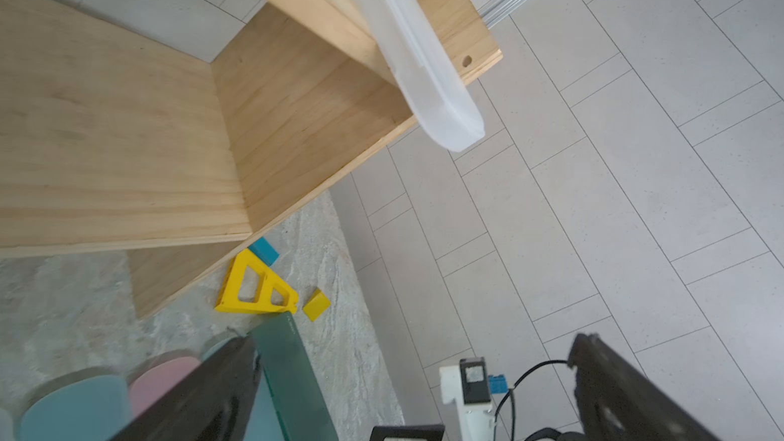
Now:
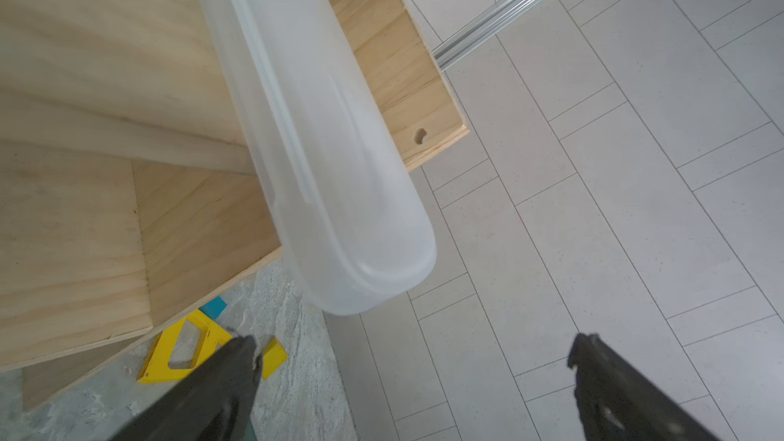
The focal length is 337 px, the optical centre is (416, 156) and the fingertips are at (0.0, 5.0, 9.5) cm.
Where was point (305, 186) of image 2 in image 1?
[418, 55]
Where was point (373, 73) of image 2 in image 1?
[429, 20]
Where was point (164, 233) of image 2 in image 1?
[258, 161]
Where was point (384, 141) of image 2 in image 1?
[447, 59]
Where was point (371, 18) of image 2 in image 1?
out of view
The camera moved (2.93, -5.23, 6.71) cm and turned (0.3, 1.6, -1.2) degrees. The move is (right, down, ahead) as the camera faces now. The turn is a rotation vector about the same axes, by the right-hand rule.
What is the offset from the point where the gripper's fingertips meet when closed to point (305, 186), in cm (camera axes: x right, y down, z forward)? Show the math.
In image 1: (418, 55)
Lens distortion: small, but non-square pixels can throw off triangulation
Depth by eye ~ 9.9 cm
Right of the camera = (x - centre x) * depth / focal length = (305 - 416) * 9.9 / 337 = -3.3 cm
Down from the camera = (y - centre y) * depth / focal length = (186 - 156) * 9.9 / 337 = 0.9 cm
From the fingertips = (right, down, depth) - fingertips = (-3.3, 0.9, 9.9) - (0.0, 5.0, 9.5) = (-3.3, -4.1, 0.4) cm
Between the fingers? no
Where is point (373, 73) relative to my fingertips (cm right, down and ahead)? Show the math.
In image 1: (429, 20)
Lens distortion: small, but non-square pixels can throw off triangulation
Depth by eye ~ 19.7 cm
Right of the camera ~ -2.5 cm
Down from the camera ~ -4.5 cm
From the fingertips = (right, down, depth) - fingertips = (-2.5, -4.5, 19.7) - (0.0, 5.0, 9.5) = (-2.5, -9.5, 10.2) cm
Between the fingers? no
